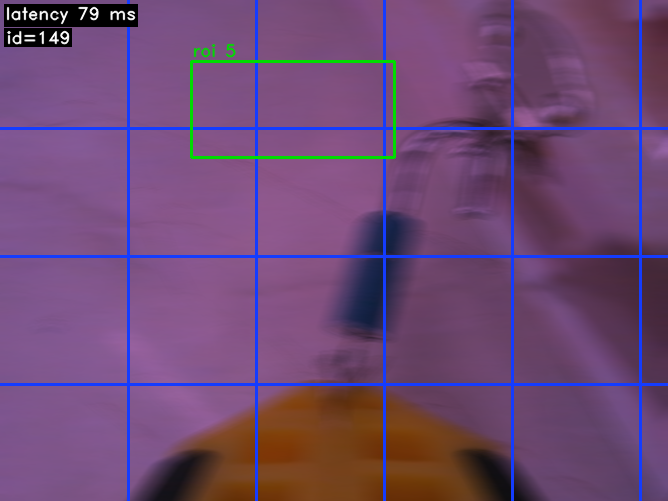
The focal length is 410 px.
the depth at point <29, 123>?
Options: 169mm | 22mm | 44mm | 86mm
169mm
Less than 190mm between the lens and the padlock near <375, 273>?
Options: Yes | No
Yes
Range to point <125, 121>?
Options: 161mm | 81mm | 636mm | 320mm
161mm
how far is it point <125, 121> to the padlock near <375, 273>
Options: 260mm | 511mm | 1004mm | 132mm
132mm
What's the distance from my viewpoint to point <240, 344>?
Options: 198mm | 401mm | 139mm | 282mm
139mm
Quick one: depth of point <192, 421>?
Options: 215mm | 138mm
138mm
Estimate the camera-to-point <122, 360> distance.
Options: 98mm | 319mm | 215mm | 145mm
145mm
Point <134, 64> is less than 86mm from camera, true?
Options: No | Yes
No
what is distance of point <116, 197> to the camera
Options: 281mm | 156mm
156mm
